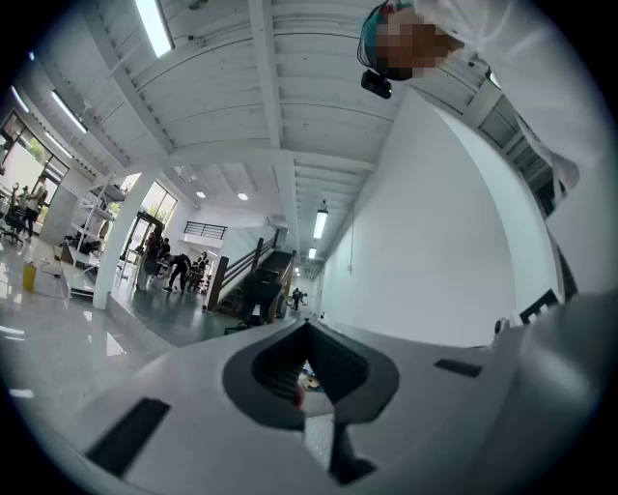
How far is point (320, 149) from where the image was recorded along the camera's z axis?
1631mm

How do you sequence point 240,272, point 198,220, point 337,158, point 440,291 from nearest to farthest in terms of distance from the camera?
point 440,291 → point 337,158 → point 240,272 → point 198,220

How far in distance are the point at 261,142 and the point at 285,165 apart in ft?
1.447

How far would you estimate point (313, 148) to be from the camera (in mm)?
1628

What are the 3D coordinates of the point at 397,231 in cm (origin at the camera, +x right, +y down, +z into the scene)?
(69.8, -12.4, 105.7)

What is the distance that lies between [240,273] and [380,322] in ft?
11.969

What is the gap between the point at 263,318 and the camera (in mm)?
1850

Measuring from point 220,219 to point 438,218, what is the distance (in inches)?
233.95

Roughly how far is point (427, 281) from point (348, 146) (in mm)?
1713

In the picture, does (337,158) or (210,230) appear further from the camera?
(210,230)

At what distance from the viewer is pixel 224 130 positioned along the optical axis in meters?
1.468

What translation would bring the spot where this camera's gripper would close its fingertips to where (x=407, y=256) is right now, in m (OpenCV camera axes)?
(0.657, 0.012, 0.779)

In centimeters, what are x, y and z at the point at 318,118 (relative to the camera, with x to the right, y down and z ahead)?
(9.3, -143.4, 131.1)

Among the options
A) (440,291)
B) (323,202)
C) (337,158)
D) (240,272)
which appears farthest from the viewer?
(240,272)

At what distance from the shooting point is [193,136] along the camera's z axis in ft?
4.968

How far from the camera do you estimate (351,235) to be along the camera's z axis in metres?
2.551

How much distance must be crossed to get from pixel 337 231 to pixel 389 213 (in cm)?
261.6

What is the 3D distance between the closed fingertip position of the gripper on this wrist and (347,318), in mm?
2115

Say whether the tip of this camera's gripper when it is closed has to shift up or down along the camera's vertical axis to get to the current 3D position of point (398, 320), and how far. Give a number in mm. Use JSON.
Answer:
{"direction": "down", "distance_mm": 440}

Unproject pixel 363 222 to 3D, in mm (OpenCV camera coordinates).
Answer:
(754, -341, 1958)

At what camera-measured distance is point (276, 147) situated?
1537 millimetres

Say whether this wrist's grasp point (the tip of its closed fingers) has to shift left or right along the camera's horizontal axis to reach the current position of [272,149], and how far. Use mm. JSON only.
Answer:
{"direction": "left", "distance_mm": 456}

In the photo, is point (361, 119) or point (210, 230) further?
point (210, 230)

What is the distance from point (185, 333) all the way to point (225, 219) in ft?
14.655

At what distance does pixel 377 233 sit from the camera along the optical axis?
4.812 ft

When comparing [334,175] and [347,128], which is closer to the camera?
[347,128]

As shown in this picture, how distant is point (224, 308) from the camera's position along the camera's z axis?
9.247ft
